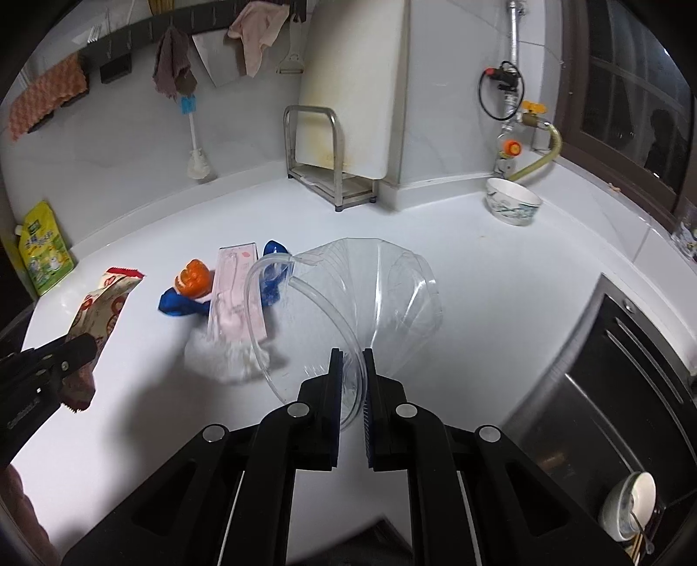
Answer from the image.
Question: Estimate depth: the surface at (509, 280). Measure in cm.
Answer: about 31.1 cm

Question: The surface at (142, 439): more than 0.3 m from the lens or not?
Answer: no

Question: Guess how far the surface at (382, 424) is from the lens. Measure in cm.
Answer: about 7.4 cm

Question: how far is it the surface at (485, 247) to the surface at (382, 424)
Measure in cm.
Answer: about 36.5 cm

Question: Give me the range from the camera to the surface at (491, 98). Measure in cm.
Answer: about 36.2 cm

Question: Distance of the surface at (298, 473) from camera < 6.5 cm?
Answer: no

